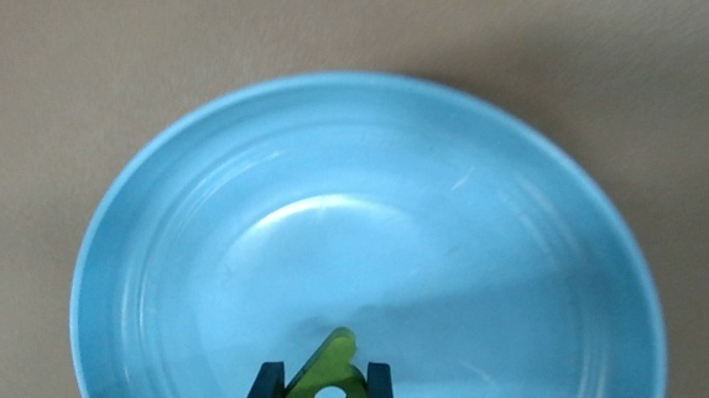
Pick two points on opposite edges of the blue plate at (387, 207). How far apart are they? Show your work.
True size: about 18.2 cm
Edge pixels: (87, 234), (660, 312)
Size in the image = sqrt((660 - 87)^2 + (312 - 234)^2) = 578 px
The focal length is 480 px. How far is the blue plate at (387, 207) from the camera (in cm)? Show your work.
Distance = focal length * true size / size in the image = 480 * 18.2 / 578 = 15.1 cm
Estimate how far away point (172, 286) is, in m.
0.18
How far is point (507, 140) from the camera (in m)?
0.14
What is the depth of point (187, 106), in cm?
17.2
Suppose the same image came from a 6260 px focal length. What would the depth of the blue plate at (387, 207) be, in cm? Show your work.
Distance = focal length * true size / size in the image = 6260 * 18.2 / 578 = 197.1 cm
